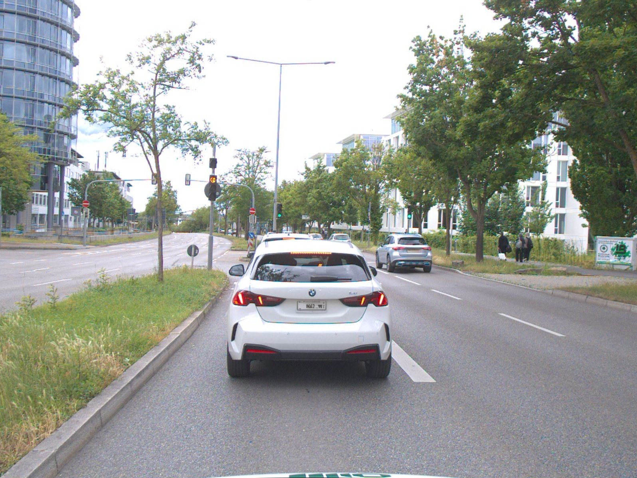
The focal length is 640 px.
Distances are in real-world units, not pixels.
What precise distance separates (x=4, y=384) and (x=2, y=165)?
170ft

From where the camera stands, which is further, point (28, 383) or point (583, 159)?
point (583, 159)

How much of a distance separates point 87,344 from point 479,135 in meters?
15.6

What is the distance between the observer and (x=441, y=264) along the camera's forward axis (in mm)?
31669

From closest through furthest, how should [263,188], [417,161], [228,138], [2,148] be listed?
[228,138]
[417,161]
[2,148]
[263,188]

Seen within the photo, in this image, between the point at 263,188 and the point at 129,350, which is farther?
the point at 263,188

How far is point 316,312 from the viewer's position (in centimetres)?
658

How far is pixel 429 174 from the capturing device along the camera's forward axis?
126 ft

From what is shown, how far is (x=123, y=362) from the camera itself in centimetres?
689

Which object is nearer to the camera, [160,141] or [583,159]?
[160,141]

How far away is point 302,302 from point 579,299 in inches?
473

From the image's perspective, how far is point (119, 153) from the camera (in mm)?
16386

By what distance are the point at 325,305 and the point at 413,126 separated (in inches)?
1040

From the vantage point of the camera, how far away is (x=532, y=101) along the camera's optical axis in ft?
63.1

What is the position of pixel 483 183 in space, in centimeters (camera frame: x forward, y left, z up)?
(3277, -836, 267)

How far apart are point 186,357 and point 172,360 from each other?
262mm

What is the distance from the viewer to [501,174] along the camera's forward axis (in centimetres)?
3193

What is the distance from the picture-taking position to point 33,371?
229 inches

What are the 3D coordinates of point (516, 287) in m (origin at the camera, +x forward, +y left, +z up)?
(20.07, -6.14, -1.43)

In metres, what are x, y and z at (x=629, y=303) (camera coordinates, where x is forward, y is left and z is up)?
(14.32, -6.85, -1.35)

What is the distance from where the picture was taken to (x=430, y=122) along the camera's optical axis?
33.8 m

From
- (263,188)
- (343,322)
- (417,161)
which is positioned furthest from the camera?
(263,188)

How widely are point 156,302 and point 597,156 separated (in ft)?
87.1
